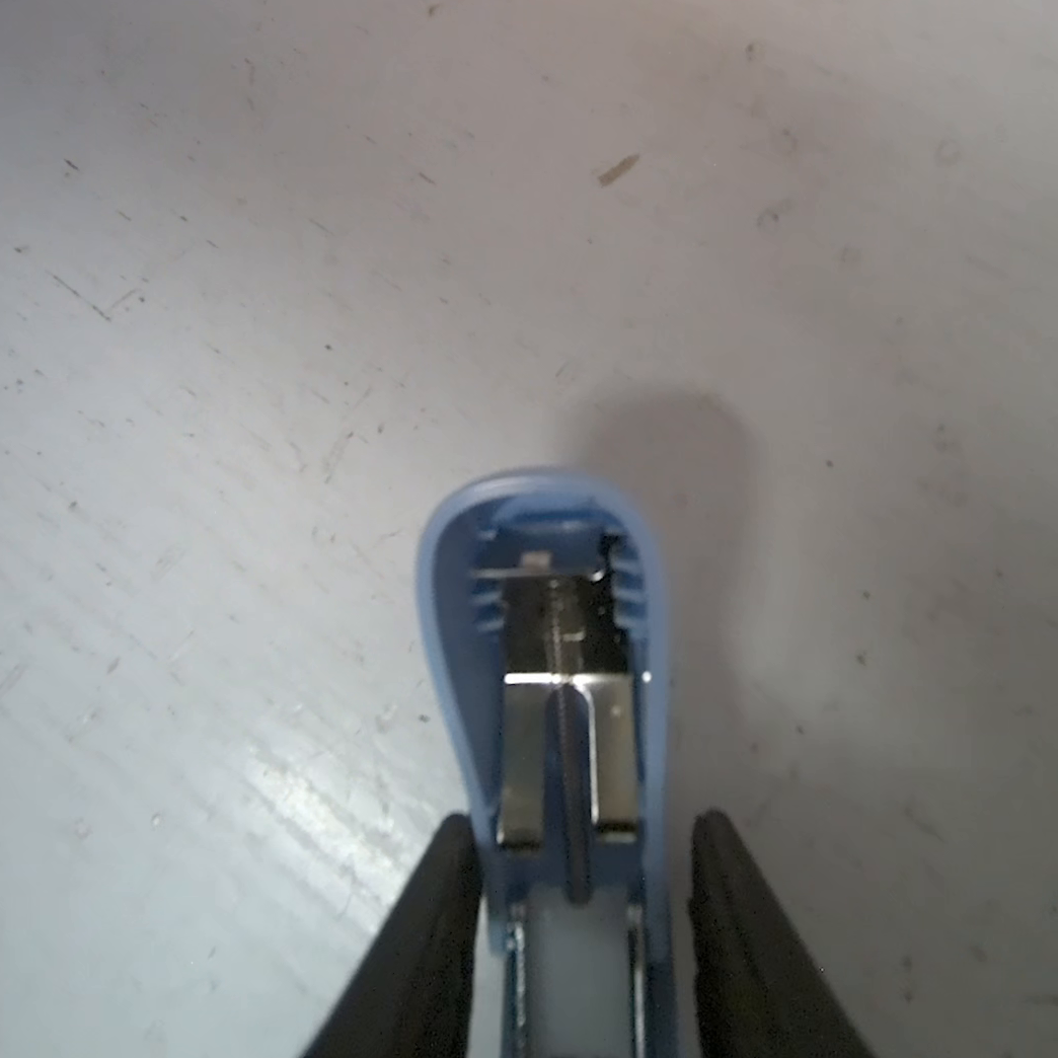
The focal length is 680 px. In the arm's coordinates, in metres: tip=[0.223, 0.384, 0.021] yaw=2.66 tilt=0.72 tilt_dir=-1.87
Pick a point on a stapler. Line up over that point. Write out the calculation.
Stapler: pixel (563, 661)
Going straight down, the gripper lands at: (577, 845)
Error right in the image ~ 0.001 m
Error up in the image ~ 0.024 m
Image right, in the arm's axes = (cos(yaw), sin(yaw)) = (cos(2.66), sin(2.66)) = (-0.886, 0.463)
Image up, in the arm's axes = (-sin(yaw), cos(yaw)) = (-0.463, -0.886)
Move = error right * image right + error up * image up = 0.001 * (-0.886, 0.463) + 0.024 * (-0.463, -0.886) = (-0.012, -0.021) m
Target = tip + move = (0.223, 0.384) + (-0.012, -0.021) = (0.211, 0.363) m
Distance to move = sqrt((-0.012)**2 + (-0.021)**2) = 0.024 m
Lined up to begin with (within 0.02 m)? 0.024 >= 0.02, so no
